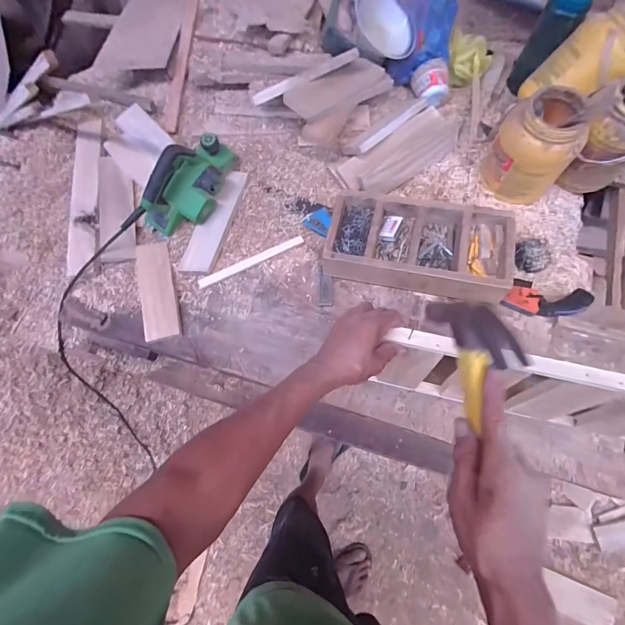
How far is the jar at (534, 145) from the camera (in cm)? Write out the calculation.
Opposite edges: (580, 95), (493, 196)
True span ≈ 29.2 cm
Span in pixels = √((580 - 493)² + (196 - 95)²) = 133 px
Focal length ≈ 350 px
Depth = focal length × true span / span in pixels = 350 × 29.2 / 133 = 76.8 cm
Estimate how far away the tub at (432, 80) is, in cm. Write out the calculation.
Opposite edges: (435, 58), (435, 107)
True span ≈ 12.5 cm
Span in pixels = 107 - 58 = 49 px
Depth = focal length × true span / span in pixels = 350 × 12.5 / 49 = 89.3 cm
